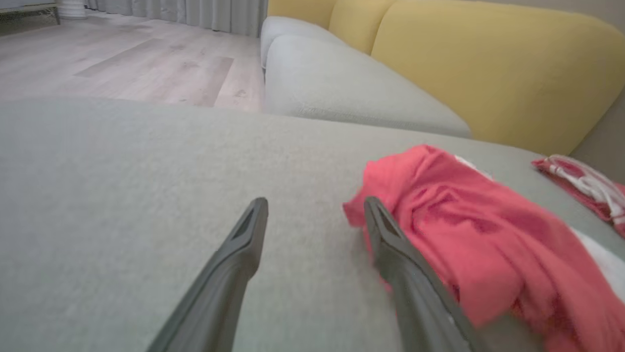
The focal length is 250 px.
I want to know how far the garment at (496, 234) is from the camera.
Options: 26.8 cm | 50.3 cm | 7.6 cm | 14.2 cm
14.2 cm
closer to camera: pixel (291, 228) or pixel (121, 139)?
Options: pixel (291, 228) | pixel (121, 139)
pixel (291, 228)
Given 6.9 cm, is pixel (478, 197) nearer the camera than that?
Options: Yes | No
No
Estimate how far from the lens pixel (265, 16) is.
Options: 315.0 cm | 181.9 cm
315.0 cm
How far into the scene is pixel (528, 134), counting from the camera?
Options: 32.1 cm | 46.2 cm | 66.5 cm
66.5 cm
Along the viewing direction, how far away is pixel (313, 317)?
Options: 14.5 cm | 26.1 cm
14.5 cm
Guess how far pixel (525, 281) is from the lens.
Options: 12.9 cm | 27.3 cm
12.9 cm
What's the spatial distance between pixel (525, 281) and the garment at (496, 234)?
2.8 cm
